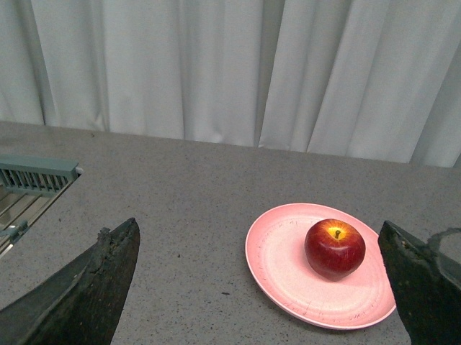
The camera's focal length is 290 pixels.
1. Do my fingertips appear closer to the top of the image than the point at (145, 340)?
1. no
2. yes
2
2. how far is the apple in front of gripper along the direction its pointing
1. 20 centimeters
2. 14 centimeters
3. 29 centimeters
1
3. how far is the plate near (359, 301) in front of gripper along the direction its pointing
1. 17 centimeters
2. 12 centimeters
1
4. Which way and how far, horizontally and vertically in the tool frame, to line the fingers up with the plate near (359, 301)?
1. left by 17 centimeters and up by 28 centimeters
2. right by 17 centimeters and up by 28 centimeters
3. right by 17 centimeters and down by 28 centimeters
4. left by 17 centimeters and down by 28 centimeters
3
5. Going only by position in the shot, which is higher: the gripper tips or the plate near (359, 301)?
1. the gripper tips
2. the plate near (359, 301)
1
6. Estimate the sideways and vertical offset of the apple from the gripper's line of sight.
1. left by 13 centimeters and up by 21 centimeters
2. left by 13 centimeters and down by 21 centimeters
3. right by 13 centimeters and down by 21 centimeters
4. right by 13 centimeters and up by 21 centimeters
3
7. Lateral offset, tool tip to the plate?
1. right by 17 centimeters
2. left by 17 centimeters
1
